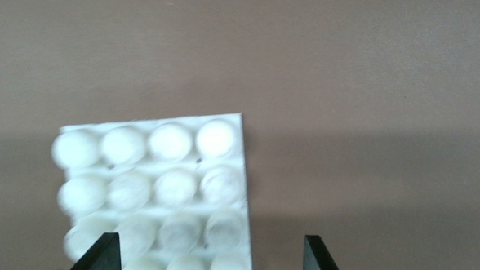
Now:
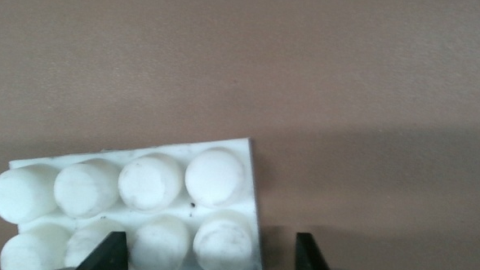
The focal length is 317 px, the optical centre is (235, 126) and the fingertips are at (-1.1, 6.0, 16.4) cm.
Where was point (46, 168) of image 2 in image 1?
[92, 131]
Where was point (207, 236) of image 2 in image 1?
[211, 179]
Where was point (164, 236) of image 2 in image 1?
[180, 180]
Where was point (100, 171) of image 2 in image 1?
[134, 133]
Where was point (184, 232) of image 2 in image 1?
[193, 178]
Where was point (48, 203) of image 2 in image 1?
[95, 156]
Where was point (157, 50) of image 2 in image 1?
[173, 47]
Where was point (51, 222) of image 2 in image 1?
[96, 171]
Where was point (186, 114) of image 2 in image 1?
[195, 96]
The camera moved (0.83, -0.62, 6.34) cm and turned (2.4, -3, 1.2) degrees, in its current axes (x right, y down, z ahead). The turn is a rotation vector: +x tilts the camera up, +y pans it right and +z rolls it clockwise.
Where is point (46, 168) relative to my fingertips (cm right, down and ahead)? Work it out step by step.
Match in image 1: (92, 131)
Lens distortion: small
Corrected for the turn = (92, 131) rotated by (-2.4, 3, -1.2) degrees = (112, 147)
Parallax in x = 112 − 46 = 66 px
Pixels from centre = 112 − 235 = -123 px
Depth = (focal length × move right − pixels from centre × move ahead) ÷ parallax = (317 × 0.83 − (-123) × 6.34) ÷ 66 = (263.11 − (-779.82)) ÷ 66 = 1042.93 ÷ 66 = 15.8 cm
Right of the camera = (x − centre x) × depth ÷ focal length = (46 − 235) × 15.8 ÷ 317 = -9.4 cm
Down from the camera = (y − centre y) × depth ÷ focal length = (168 − 126) × 15.8 ÷ 317 = 2.1 cm
From the fingertips = (right, down, depth) − fingertips = (-9.4, 2.1, 15.8) − (-1.1, 6.0, 16.4) = (-8.3, -3.9, -0.6) cm
If I closed now, would that point be between the fingertips? no
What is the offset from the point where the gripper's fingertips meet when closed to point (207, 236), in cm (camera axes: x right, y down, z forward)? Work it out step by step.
Match in image 1: (211, 179)
Lens distortion: small
Corrected for the turn = (211, 179) rotated by (-2.4, 3, -1.2) degrees = (229, 193)
Parallax in y = 193 − 236 = -43 px
Pixels from centre = 193 − 126 = 67 px
Depth = (focal length × move down − pixels from centre × move ahead) ÷ parallax = (317 × (-0.62) − 67 × 6.34) ÷ (-43) = (-196.54 − 424.78) ÷ (-43) = -621.32 ÷ (-43) = 14.4 cm
Right of the camera = (x − centre x) × depth ÷ focal length = (207 − 235) × 14.4 ÷ 317 = -1.3 cm
Down from the camera = (y − centre y) × depth ÷ focal length = (236 − 126) × 14.4 ÷ 317 = 5.0 cm
From the fingertips = (right, down, depth) − fingertips = (-1.3, 5.0, 14.4) − (-1.1, 6.0, 16.4) = (-0.2, -1.0, -2.0) cm
If I closed now, would that point be between the fingertips? maybe
